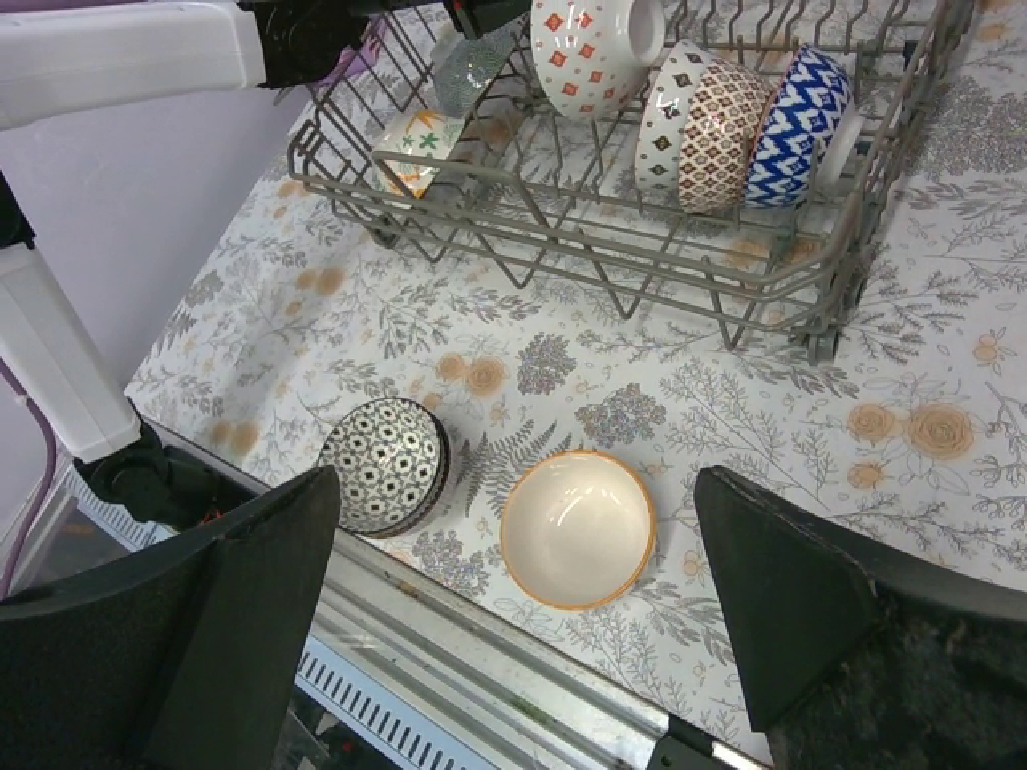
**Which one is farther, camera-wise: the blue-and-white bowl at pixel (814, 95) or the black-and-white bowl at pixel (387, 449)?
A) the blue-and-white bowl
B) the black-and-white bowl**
B

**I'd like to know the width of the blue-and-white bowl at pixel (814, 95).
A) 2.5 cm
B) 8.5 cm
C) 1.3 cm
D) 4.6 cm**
D

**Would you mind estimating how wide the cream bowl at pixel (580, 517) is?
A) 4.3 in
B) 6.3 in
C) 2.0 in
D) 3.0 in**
A

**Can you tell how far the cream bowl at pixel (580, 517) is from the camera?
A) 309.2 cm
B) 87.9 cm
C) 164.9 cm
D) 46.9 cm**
D

